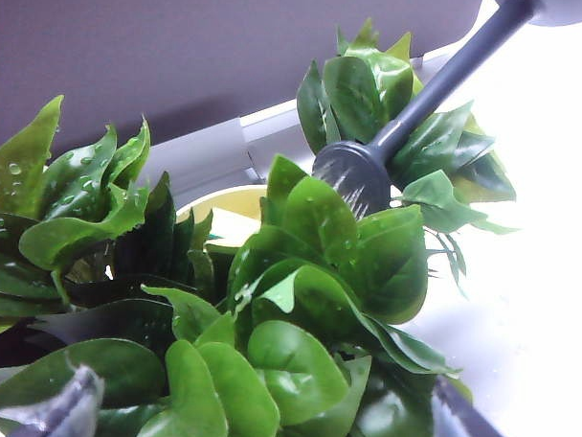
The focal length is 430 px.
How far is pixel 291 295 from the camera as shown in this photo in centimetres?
14.0

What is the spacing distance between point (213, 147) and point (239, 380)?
1.468ft

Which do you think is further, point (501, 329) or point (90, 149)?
point (501, 329)

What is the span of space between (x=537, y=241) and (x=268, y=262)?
16.11 inches

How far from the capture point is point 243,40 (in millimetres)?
507

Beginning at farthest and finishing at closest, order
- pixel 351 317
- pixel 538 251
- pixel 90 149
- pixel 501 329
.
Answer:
pixel 538 251, pixel 501 329, pixel 90 149, pixel 351 317

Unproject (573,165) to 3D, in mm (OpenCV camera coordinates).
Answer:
(352, -66, 534)

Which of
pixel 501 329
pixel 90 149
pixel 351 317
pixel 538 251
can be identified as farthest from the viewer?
pixel 538 251

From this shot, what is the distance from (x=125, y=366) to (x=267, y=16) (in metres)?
0.44

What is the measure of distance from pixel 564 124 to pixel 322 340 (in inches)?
22.59

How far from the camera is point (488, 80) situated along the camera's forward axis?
0.66m

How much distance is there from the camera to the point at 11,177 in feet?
0.67

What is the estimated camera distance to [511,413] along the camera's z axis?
35.9cm

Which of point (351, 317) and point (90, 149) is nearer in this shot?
point (351, 317)

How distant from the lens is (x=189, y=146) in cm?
54.7

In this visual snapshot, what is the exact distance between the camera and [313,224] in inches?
6.78

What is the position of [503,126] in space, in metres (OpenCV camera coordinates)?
(0.290, -0.126, 0.588)

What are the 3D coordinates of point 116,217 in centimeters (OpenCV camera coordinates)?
(-7.0, -0.1, 17.7)

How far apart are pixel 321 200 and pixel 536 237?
0.40 metres

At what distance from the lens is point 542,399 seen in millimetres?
365

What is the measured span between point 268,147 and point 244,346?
45.2 cm

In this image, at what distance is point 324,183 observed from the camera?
16.7cm
